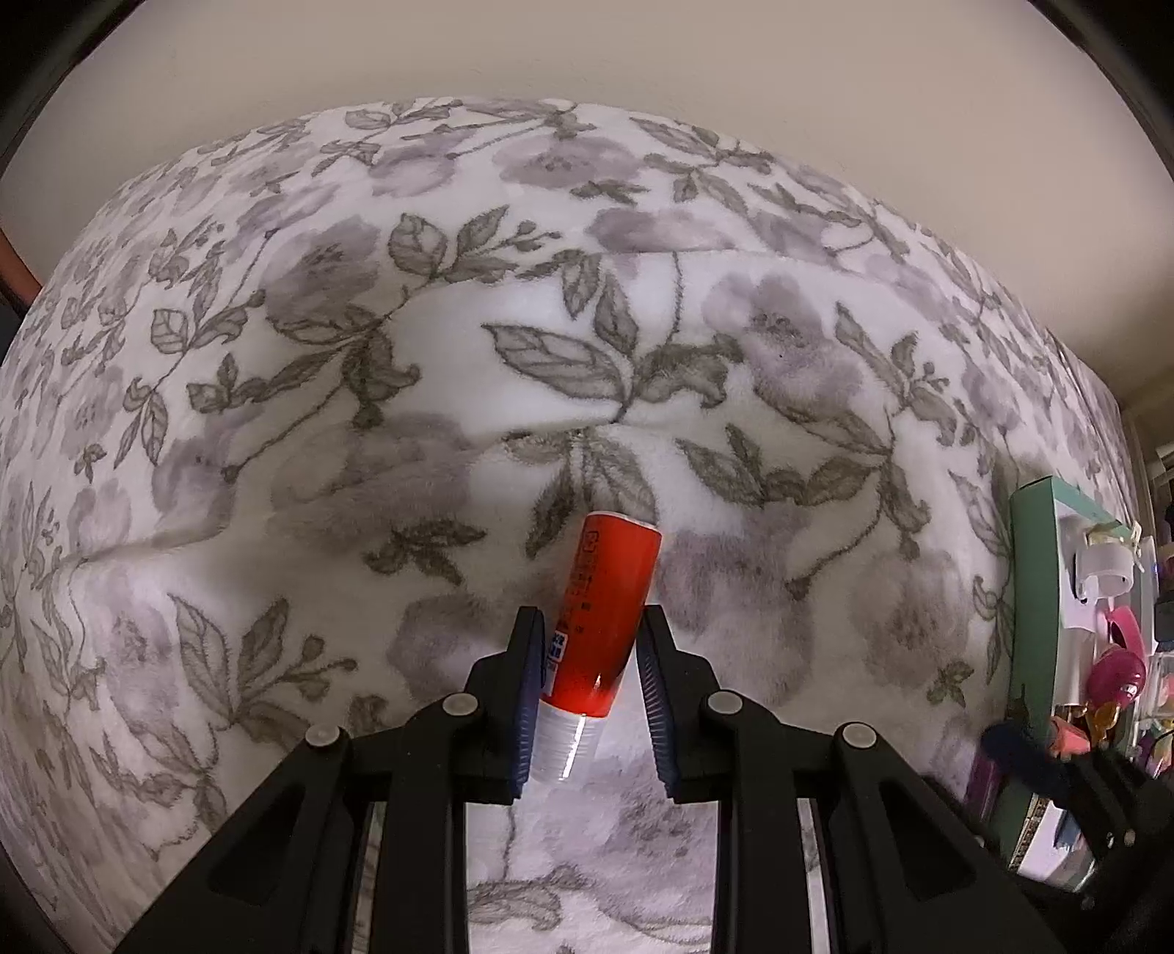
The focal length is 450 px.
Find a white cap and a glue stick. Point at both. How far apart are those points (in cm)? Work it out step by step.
White cap: pixel (564, 737), depth ≈ 10.9 cm
Glue stick: pixel (588, 647), depth ≈ 10.9 cm
Difference in the image plane ≈ 2.7 cm
Depth difference = 10.9 - 10.9 = 0.0 cm
Total distance = √(difference in the image plane² + depth difference²) = √(2.7² + 0.0²) = 2.7 cm
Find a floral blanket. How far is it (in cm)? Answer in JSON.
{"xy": [323, 395], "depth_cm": 14.2}
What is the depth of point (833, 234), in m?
0.194
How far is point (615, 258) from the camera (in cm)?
16.6
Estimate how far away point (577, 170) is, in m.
0.187
